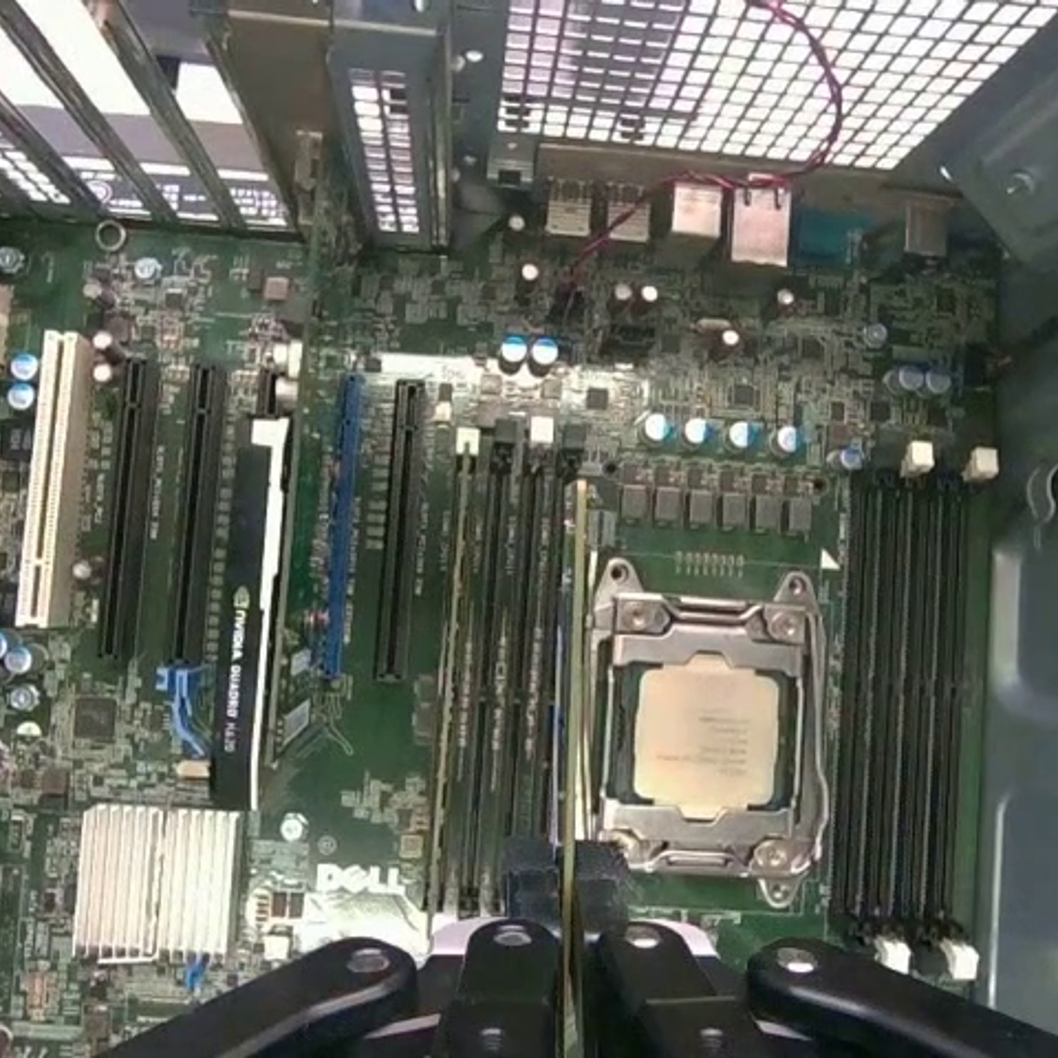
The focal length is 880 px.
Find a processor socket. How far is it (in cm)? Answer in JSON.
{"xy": [708, 748], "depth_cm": 26.0}
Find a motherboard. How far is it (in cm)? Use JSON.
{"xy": [677, 474], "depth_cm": 27.1}
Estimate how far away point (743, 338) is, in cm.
27.5
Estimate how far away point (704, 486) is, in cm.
27.1
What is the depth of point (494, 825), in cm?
26.1
